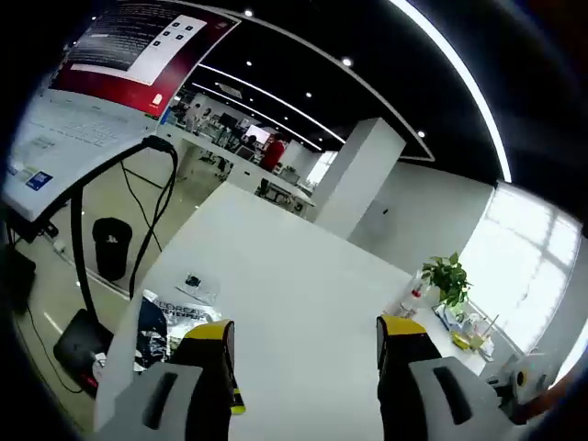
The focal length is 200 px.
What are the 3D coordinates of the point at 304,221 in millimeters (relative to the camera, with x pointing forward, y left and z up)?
(1110, -10, 55)

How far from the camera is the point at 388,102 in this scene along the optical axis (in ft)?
7.16

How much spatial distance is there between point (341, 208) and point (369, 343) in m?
2.71

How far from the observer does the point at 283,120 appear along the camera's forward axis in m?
4.97

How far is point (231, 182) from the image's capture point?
86.56 inches

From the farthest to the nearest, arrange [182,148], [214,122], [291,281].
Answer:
[214,122] → [182,148] → [291,281]

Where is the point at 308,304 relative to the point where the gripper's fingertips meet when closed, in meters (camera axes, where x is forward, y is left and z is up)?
(0.267, -0.014, -0.104)

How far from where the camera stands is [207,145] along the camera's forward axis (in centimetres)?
217.4

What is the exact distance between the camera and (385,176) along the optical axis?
291.9cm

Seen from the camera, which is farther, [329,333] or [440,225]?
[440,225]

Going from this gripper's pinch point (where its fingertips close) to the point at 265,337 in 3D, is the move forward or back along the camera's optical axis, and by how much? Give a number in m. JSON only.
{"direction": "forward", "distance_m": 0.125}

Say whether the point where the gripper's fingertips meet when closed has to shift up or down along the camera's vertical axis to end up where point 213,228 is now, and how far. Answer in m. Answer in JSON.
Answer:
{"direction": "up", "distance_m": 0.058}

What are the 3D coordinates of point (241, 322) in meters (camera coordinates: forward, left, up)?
(0.252, 0.090, -0.132)

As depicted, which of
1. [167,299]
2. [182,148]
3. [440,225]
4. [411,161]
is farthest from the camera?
[411,161]

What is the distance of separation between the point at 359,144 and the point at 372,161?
32.9cm

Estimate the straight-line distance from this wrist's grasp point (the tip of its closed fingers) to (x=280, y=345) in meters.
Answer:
0.17

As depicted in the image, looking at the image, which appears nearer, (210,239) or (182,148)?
(210,239)

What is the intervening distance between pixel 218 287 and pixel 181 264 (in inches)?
2.96

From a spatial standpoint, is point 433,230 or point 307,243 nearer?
point 307,243

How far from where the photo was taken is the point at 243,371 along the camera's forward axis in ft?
0.58

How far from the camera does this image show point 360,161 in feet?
8.98

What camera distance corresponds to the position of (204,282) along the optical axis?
27.7cm

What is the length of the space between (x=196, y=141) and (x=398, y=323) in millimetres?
2622

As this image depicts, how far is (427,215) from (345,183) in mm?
1448

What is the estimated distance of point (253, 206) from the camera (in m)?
0.83

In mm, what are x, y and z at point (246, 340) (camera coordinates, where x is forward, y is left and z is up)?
(226, 76, -148)

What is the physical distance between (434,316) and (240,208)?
3.595 ft
